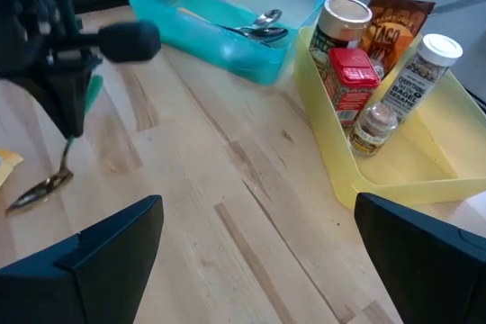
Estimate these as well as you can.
<question>Across the image, toward the red carton seen at (351, 80), which way does the yellow tray seen at (447, 157) need to go? Left or right?</question>
<answer>Left</answer>
<question>Which is it in the photo: is the red carton seen at (351, 80) to the left or to the right of the bottle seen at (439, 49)?</question>
<answer>Left</answer>
<question>Toward the yellow tray seen at (447, 157), does the red carton seen at (351, 80) need to move up or down in the image?</question>
<answer>Down</answer>
